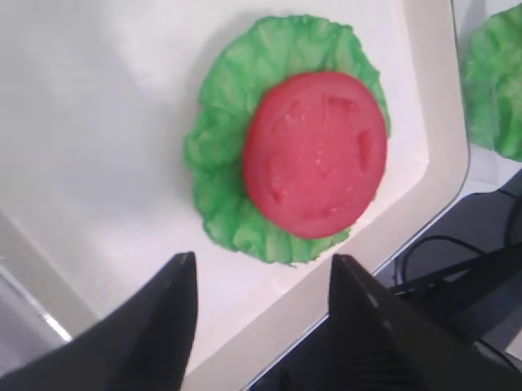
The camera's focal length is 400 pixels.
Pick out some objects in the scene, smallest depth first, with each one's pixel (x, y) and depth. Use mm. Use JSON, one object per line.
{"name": "white tray", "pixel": [98, 103], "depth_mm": 159}
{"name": "green lettuce leaf", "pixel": [274, 50], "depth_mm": 169}
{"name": "red tomato slice", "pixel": [315, 151], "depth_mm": 180}
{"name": "green lettuce leaf", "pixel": [493, 81], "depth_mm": 283}

